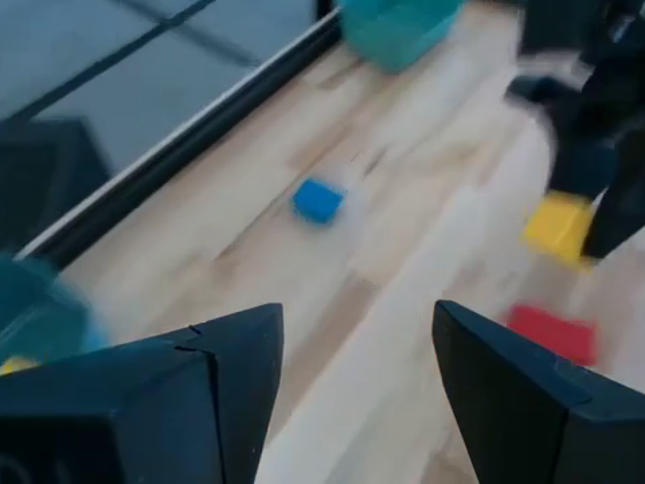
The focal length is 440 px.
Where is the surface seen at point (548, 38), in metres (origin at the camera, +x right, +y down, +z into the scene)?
(0.108, -0.097, 0.209)

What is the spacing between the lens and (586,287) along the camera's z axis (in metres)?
0.370

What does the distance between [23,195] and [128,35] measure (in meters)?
1.594

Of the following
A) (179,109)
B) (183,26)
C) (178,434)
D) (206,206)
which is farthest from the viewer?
(183,26)

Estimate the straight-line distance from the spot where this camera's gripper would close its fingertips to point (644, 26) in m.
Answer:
0.203

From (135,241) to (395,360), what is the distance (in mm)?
244

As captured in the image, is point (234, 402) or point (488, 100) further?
point (488, 100)

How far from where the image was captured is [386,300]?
0.358 meters

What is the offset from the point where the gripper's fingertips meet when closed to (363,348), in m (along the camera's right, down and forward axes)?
(0.023, 0.062, 0.225)

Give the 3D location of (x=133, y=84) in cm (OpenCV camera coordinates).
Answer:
(-79.5, -66.4, 181.9)

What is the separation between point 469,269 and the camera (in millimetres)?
377

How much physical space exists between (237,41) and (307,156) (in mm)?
1821

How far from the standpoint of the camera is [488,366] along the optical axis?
0.078 metres

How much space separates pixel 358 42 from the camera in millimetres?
514

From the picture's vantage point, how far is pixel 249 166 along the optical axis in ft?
1.421

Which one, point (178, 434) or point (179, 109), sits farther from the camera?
point (179, 109)

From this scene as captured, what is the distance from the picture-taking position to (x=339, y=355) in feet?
1.088

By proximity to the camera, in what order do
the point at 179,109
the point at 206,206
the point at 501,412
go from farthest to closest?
the point at 179,109, the point at 206,206, the point at 501,412

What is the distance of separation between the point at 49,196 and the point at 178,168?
461 mm

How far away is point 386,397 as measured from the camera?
0.316 metres

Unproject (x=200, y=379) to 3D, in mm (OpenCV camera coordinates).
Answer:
(-17, 20, 61)

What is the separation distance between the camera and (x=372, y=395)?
316mm

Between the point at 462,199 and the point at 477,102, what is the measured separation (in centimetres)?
14.7

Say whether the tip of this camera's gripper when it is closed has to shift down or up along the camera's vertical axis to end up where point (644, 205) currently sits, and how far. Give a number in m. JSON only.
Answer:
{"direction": "up", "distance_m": 0.039}

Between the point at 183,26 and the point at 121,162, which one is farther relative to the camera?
the point at 183,26

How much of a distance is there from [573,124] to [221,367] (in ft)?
0.862

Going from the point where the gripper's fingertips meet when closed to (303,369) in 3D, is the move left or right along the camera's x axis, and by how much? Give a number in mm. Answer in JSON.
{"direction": "left", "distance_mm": 24}
